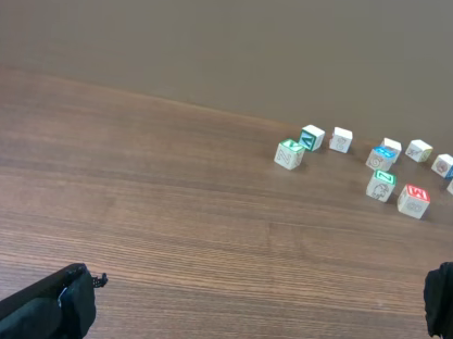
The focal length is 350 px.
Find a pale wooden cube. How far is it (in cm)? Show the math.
Location: (413, 199)
Endpoints: (399, 195), (427, 207)
Size in the image = √((427 − 399)² + (207 − 195)²) = 30 px
True size ≈ 3.9 cm
Distance = focal length × true size ÷ size in the image = 350 × 3.9 ÷ 30 = 45.5 cm
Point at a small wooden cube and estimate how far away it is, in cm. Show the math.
Location: (290, 150)
Endpoints: (283, 166), (295, 142)
Size in the image = √((295 − 283)² + (166 − 142)²) = 27 px
True size ≈ 3.9 cm
Distance = focal length × true size ÷ size in the image = 350 × 3.9 ÷ 27 = 50.6 cm
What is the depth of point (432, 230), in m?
0.462
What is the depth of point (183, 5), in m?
0.534
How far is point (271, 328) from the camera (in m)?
0.281
